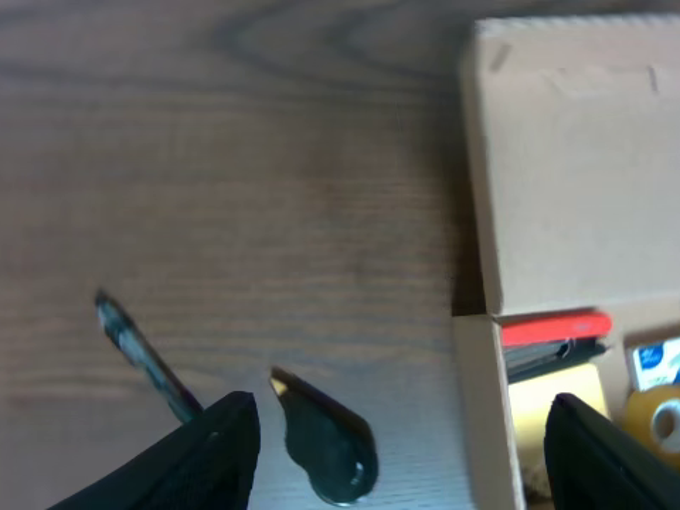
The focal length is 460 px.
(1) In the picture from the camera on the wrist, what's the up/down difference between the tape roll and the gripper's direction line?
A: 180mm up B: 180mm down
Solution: B
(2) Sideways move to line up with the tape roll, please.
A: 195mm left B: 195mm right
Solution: B
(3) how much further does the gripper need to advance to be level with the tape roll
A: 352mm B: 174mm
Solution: B
